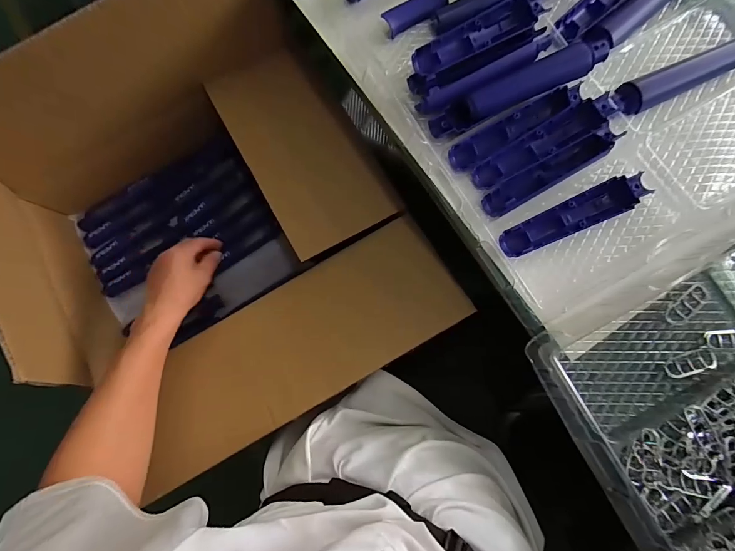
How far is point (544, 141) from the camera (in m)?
0.387
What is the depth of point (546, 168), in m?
0.383
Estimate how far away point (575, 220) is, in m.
0.378
